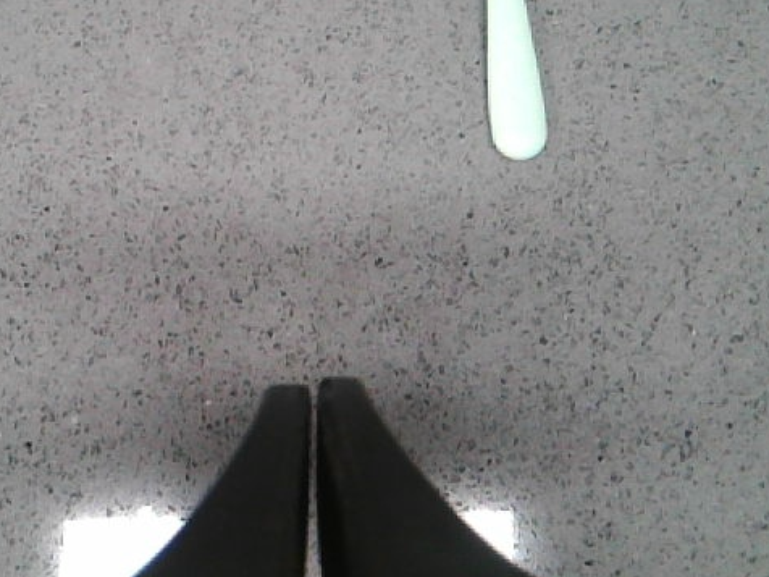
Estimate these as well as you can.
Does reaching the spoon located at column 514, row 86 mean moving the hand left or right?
Right.
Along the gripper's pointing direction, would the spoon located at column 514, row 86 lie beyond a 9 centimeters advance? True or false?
True.
